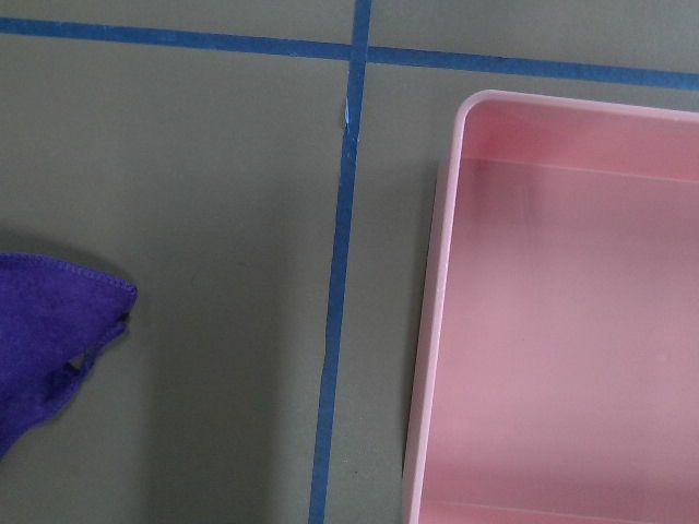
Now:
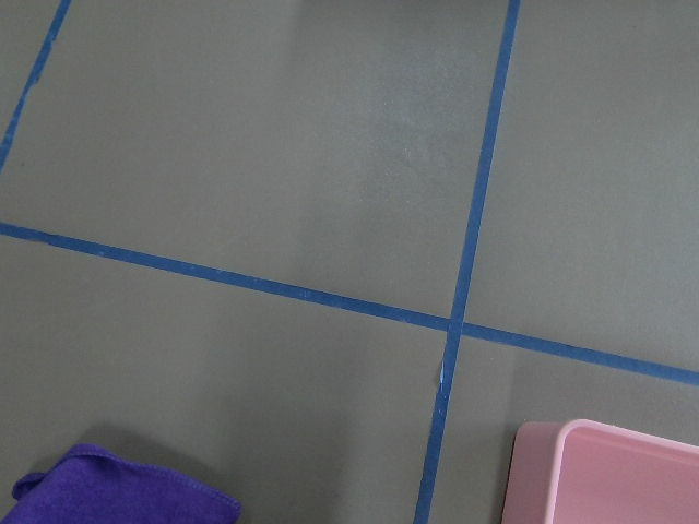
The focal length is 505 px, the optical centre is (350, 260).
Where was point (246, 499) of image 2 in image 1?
[141, 281]
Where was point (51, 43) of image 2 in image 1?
out of view
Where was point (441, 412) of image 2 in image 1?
[350, 157]
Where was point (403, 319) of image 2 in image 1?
[294, 52]
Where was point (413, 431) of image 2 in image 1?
[319, 183]
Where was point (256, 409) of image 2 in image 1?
[134, 183]
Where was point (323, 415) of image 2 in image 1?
[213, 179]
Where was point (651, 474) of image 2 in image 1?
[596, 194]
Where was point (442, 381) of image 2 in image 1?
[349, 121]
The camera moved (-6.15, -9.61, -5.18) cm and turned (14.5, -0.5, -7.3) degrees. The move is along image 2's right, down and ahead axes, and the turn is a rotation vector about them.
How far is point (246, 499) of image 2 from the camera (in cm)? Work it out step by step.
Match in image 1: (141, 281)
Lens distortion: small
Corrected for the turn = (141, 281) rotated by (-14.5, 0.5, 7.3) degrees = (129, 384)
Disparity in x = 129 - 246 = -117 px
Pixels from centre = 129 - 350 = -221 px
Depth = (focal length * move right - pixels from centre * move ahead) / disparity = (505 * (-6.15) - (-221) * (-5.18)) / (-117) = (-3105.75 - 1144.78) / (-117) = -4250.53 / (-117) = 36.3 cm
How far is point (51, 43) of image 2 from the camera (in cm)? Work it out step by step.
Match in image 1: out of view, so can't triangulate
Depth: about 45.1 cm
